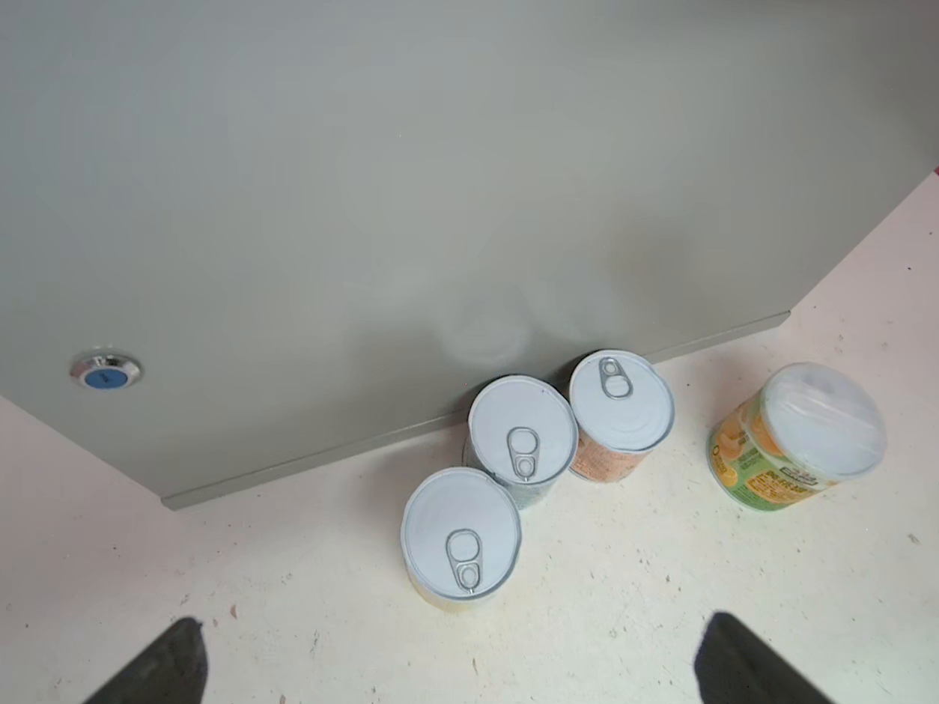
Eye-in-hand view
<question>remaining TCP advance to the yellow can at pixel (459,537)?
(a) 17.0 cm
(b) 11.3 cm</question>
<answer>a</answer>
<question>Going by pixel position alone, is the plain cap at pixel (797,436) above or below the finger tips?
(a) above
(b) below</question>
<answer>a</answer>
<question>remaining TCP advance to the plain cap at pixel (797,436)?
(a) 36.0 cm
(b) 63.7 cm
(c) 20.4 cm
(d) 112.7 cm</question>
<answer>c</answer>
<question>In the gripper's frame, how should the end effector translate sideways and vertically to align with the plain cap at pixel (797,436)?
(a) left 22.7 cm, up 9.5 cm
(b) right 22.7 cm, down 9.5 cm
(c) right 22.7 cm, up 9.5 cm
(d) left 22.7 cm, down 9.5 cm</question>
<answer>b</answer>
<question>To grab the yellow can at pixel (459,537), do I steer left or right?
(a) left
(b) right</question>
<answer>b</answer>
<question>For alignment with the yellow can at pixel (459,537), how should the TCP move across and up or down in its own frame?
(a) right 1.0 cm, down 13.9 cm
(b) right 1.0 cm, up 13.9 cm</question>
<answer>a</answer>
